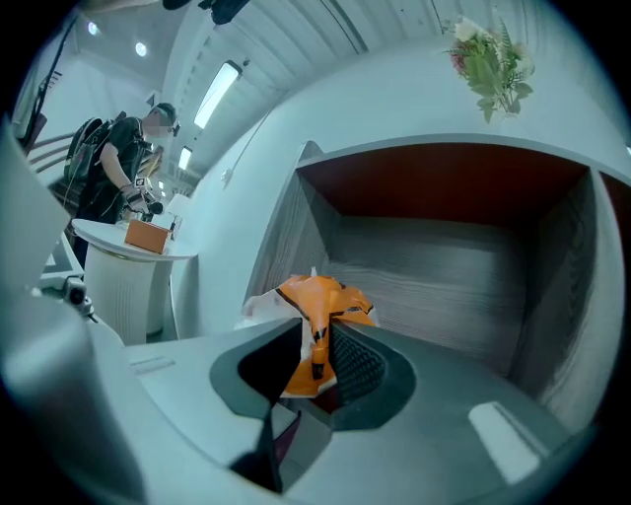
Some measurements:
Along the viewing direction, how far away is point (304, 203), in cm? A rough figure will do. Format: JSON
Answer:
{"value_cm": 19}
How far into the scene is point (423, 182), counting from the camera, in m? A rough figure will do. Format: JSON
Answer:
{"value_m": 0.13}
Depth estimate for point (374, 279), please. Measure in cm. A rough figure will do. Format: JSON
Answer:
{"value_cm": 20}
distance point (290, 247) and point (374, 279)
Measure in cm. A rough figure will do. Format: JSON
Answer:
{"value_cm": 13}
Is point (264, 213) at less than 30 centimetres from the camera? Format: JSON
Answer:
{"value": false}
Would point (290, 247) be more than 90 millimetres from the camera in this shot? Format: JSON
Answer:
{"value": true}
